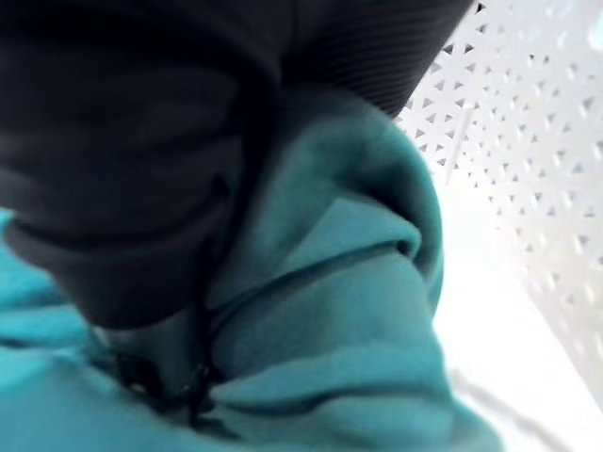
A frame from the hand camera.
Of the point at (512,428) and the point at (323,14), the one with the larger depth is the point at (512,428).
From the point at (323,14) to the point at (103,347) it is 98 mm.
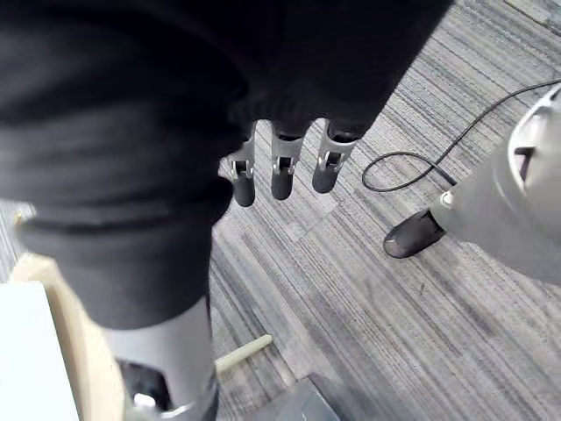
Of the point at (466,364) and the point at (94,312), the one with the larger depth is the point at (466,364).
From the point at (14,13) to the point at (466,364) it is 693 mm.
